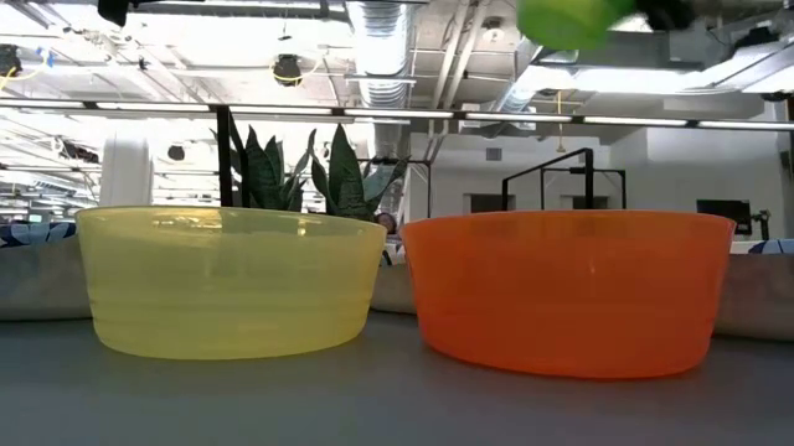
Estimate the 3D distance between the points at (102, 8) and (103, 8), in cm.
0.2
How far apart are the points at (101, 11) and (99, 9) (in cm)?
0.3
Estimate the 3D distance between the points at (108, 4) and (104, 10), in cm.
1.1
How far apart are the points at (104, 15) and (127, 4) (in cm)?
3.0
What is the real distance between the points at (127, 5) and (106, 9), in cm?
2.3
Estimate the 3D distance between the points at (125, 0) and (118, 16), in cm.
2.2
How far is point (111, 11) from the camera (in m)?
0.459
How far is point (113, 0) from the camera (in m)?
0.451
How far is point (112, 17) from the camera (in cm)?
46.4
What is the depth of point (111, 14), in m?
0.461
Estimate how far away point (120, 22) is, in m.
0.471
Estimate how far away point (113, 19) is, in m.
0.465
